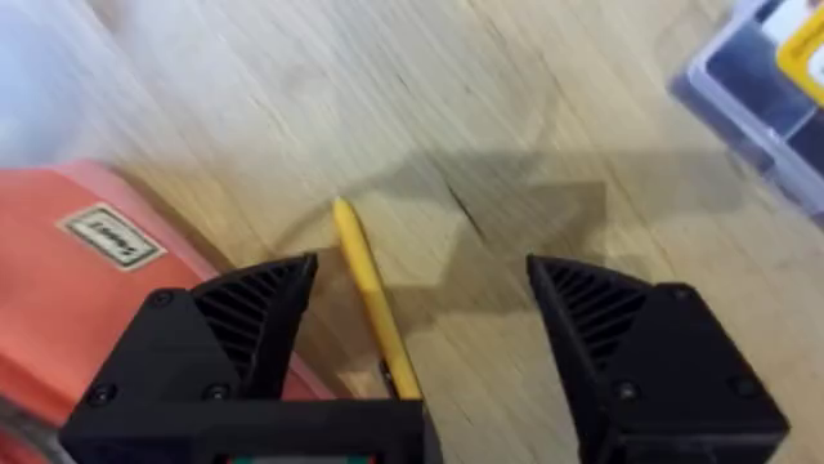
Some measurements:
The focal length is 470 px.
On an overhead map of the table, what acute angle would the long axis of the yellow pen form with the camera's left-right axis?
70°
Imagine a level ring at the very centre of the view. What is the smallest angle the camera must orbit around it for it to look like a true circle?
8°
